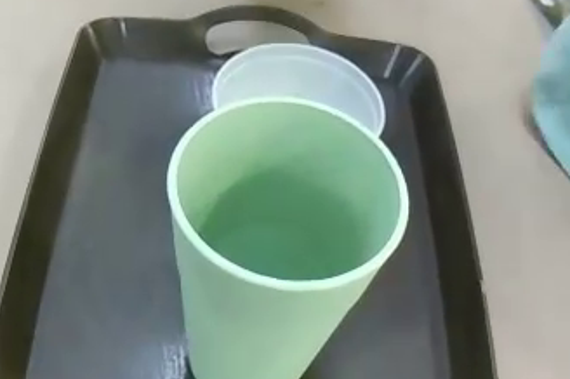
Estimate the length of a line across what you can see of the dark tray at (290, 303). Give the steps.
True size ≈ 28.9 cm
Endpoints: (16, 241), (489, 349)
Size in pixels = √((489 - 16)² + (349 - 241)²) = 485 px
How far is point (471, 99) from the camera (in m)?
0.502
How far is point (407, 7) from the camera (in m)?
0.565
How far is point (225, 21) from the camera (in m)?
0.483
